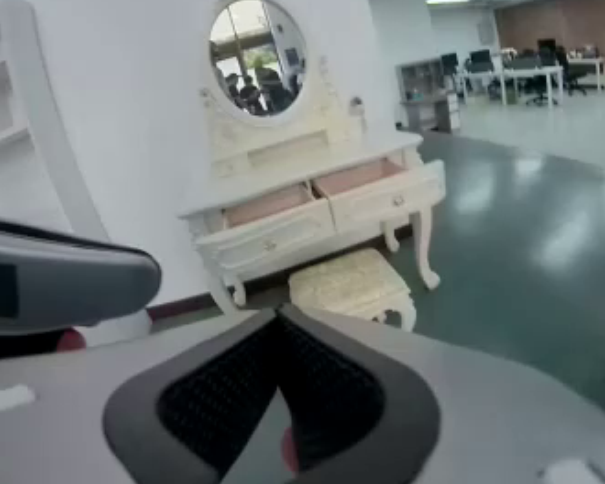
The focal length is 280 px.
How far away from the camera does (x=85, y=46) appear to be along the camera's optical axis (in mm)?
842

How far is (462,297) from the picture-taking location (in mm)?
1327

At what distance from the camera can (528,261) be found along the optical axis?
4.538ft

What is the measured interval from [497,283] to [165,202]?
173.9cm

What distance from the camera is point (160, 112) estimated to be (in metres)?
1.061

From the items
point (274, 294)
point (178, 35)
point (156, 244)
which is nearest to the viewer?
point (178, 35)

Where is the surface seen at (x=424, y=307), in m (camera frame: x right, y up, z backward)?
(0.596, -0.336, -1.343)

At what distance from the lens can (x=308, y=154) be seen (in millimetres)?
1218

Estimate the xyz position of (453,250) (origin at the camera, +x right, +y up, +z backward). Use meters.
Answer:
(0.942, -0.081, -1.651)

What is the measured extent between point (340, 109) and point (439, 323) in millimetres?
1115

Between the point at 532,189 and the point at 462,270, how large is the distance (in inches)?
52.58

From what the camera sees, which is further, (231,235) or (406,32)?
(406,32)

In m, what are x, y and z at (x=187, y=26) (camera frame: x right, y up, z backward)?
(-0.509, 0.924, -0.911)

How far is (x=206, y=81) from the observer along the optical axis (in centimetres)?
103.6

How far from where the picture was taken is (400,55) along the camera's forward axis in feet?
12.312

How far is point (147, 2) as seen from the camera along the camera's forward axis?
81.7 cm

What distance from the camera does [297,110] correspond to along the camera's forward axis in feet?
3.883

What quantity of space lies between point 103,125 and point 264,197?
2.897ft

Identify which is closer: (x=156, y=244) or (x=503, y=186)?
(x=156, y=244)

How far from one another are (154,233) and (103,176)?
1.254ft

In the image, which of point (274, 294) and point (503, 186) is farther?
point (503, 186)

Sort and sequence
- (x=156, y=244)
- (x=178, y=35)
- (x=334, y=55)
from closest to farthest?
1. (x=178, y=35)
2. (x=334, y=55)
3. (x=156, y=244)

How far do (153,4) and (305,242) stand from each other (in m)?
1.225
